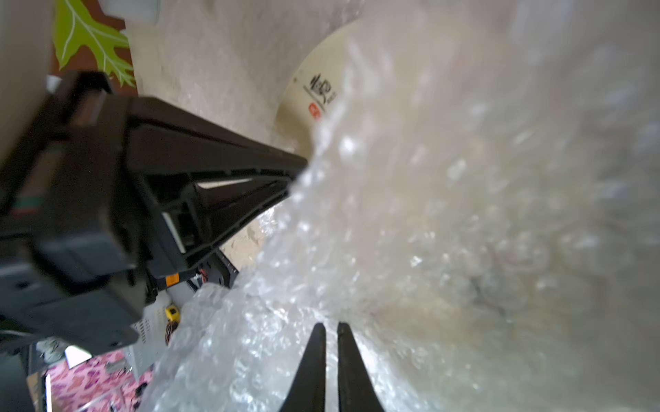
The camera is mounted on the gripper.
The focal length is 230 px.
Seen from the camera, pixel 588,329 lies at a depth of 3.1 inches.
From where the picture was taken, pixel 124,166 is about 2.9 inches away.
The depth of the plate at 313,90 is 5.2 inches.
